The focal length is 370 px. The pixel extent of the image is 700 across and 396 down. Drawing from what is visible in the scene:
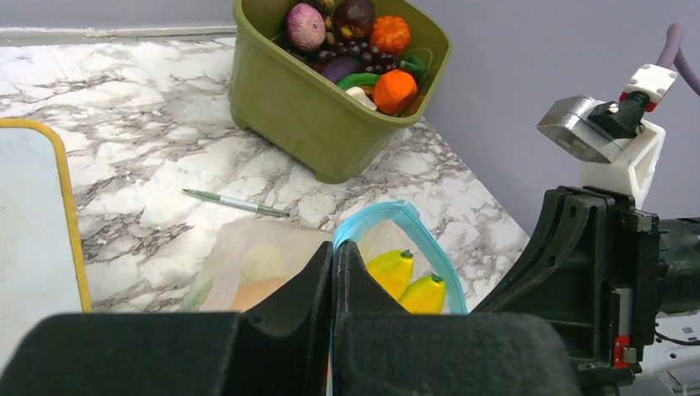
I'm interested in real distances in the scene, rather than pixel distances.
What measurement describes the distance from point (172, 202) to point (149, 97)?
178 mm

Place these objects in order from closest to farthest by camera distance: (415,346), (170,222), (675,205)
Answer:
(415,346)
(170,222)
(675,205)

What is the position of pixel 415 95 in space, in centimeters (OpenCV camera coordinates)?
(10.6, -16.8, 59.9)

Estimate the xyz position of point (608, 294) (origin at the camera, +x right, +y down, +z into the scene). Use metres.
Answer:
(0.147, 0.055, 0.203)

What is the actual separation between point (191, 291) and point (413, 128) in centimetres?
54.2

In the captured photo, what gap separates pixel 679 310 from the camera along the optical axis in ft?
0.70

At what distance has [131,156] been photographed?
0.46 meters

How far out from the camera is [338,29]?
2.158ft

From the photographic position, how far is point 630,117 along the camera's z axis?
20.1 centimetres

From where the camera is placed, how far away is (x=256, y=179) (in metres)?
0.52

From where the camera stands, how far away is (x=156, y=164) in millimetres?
465

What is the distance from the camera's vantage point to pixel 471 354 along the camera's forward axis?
31mm

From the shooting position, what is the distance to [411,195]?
64.4 cm

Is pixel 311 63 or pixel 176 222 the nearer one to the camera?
pixel 176 222

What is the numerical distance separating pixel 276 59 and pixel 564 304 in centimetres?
38.4

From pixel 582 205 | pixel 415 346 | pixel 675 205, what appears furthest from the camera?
pixel 675 205

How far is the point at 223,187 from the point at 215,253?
0.10 m

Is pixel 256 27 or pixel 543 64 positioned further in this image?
pixel 543 64

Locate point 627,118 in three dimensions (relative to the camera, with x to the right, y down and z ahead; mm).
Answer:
(155, -44, 201)

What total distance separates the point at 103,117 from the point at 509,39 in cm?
68.3

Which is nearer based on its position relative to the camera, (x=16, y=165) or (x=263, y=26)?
(x=16, y=165)

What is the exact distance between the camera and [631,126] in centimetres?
20.2

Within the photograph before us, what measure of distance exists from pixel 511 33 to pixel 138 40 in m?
0.65
